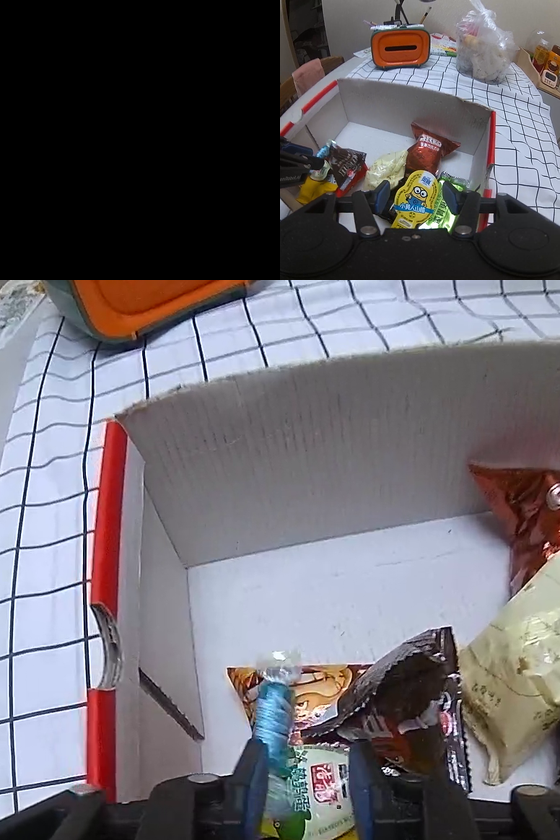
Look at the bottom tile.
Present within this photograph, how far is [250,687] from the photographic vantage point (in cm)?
22.0

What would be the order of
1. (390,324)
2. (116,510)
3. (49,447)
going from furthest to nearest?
(390,324), (49,447), (116,510)

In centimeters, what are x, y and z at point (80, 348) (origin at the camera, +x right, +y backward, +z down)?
(-18.4, -45.1, -19.9)

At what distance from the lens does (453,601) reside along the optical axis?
0.257 meters

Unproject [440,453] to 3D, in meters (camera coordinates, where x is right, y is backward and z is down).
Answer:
(0.076, -0.249, -0.052)

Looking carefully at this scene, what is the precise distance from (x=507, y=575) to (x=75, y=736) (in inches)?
9.15

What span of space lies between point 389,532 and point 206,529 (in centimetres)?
9.6

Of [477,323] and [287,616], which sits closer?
[287,616]

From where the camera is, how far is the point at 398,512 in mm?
278

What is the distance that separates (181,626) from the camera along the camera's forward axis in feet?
0.817

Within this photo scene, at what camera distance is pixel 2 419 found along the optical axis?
0.423 meters

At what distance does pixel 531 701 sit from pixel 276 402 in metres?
0.155

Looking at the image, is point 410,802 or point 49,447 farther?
point 49,447

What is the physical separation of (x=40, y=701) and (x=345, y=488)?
0.190m

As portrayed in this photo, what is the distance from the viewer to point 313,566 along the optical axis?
280 millimetres

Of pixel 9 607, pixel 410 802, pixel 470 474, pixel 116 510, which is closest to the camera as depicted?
pixel 410 802

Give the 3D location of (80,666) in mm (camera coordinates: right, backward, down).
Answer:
(-105, -267, 54)

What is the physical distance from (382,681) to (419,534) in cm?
14.0

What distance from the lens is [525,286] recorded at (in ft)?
1.415

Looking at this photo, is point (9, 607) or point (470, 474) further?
point (9, 607)

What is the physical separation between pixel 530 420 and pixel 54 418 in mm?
336

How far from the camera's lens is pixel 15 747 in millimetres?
243

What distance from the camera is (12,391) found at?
1.474 feet
